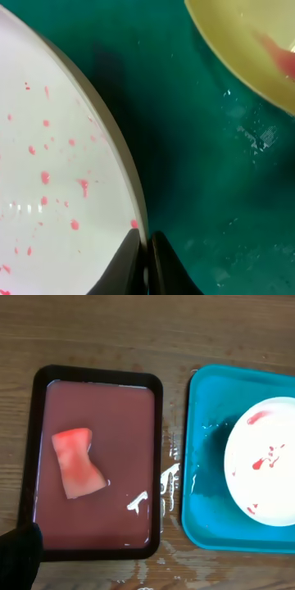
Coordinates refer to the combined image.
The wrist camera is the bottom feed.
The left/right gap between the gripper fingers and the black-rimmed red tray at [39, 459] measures 19.4 cm left.
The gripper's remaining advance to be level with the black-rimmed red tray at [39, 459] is 26.9 cm.
